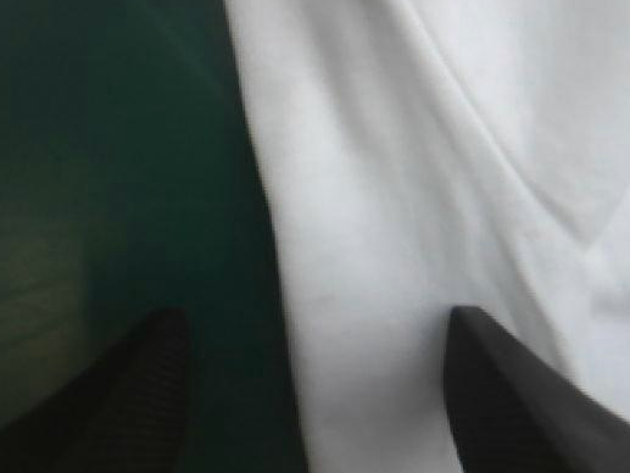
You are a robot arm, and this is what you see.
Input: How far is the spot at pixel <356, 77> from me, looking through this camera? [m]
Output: 0.115 m.
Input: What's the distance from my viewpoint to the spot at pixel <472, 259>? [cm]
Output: 12.1 cm.
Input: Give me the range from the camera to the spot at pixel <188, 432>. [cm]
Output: 13.0 cm.
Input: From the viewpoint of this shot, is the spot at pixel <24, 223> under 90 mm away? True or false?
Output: False.
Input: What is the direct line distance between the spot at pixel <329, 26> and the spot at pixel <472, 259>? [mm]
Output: 54 mm.
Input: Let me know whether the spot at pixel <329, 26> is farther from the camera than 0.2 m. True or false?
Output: False.
